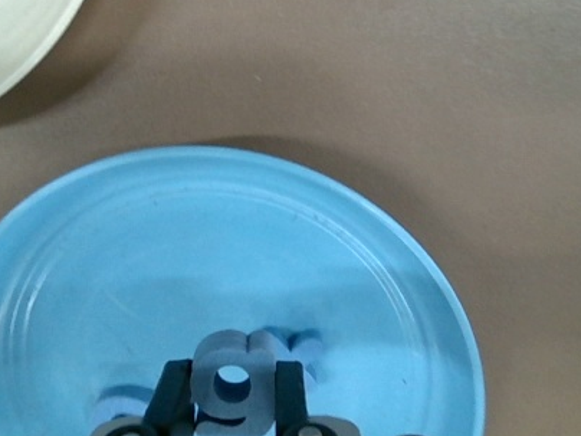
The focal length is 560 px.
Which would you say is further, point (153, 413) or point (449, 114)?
point (449, 114)

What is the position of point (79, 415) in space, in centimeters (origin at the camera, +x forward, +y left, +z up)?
(23.1, 8.7, -8.2)

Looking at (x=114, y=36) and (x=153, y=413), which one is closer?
(x=153, y=413)

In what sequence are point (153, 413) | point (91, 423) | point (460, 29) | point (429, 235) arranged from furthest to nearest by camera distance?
point (91, 423)
point (429, 235)
point (460, 29)
point (153, 413)

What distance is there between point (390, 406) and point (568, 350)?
0.07 m

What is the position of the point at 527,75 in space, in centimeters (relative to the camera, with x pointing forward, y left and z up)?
(19.0, -8.1, 4.9)

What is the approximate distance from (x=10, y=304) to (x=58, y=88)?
83 mm

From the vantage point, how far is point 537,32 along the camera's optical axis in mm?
186

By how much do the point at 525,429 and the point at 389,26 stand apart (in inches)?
6.65

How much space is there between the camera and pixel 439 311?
196 millimetres

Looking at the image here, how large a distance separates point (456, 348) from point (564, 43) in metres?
0.11

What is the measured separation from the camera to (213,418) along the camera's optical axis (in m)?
0.15

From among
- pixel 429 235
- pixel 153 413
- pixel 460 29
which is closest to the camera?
pixel 153 413

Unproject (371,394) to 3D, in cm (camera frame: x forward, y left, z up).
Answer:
(22.3, -3.2, -6.9)

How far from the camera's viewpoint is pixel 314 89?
194 millimetres

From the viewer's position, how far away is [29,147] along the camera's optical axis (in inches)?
7.99

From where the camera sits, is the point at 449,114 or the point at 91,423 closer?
the point at 449,114

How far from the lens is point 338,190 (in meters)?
0.18

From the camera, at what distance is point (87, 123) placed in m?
0.20

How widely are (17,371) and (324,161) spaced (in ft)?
0.48

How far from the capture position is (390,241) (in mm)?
187

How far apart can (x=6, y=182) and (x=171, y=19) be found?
3.52 inches

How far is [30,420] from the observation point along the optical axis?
0.746 feet
